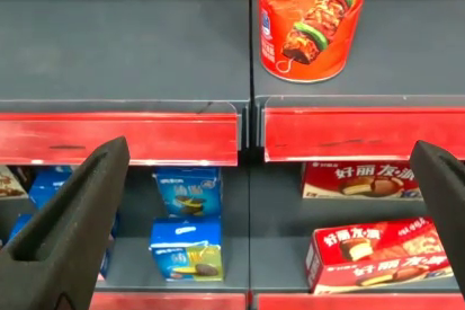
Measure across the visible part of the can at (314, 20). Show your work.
Actual size ~ 7.5 cm
Opposite edges: (260, 20), (357, 20)
Size in pixels = 357 - 260 = 97 px
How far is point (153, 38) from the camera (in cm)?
33.8
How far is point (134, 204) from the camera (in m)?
0.639
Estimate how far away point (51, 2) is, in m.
0.366
